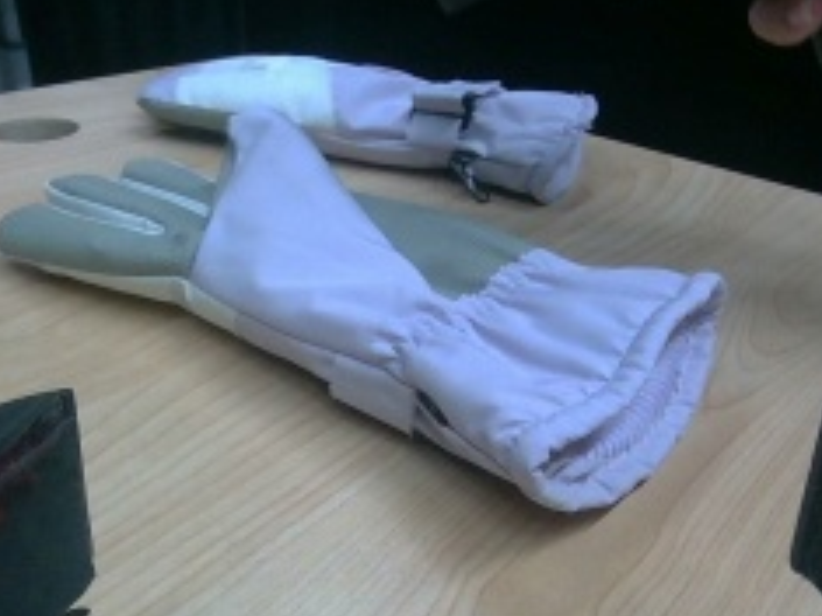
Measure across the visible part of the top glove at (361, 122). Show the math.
True span ≈ 23.3 cm
Endpoints: (145, 91), (578, 153)
Span in pixels = √((578 - 145)² + (153 - 91)²) = 437 px
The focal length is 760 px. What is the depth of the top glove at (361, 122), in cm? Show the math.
Depth = focal length × true span / span in pixels = 760 × 23.3 / 437 = 40.5 cm
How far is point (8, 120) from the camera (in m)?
0.444
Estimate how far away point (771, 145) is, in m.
0.468
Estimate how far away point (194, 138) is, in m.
0.431
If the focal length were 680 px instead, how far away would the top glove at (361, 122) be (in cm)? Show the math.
Depth = focal length × true span / span in pixels = 680 × 23.3 / 437 = 36.3 cm
